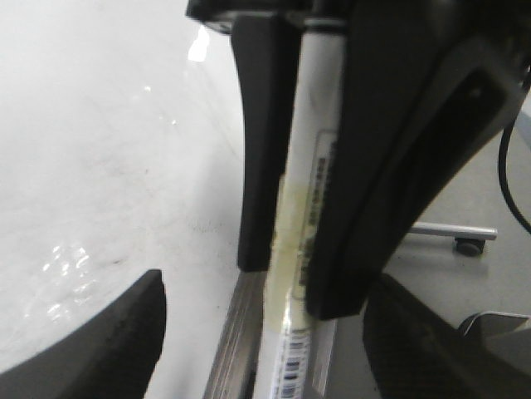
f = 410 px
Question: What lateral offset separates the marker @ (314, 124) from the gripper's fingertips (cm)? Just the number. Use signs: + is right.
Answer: 1.2

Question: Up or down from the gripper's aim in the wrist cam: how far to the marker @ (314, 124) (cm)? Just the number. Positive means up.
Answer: 5.0

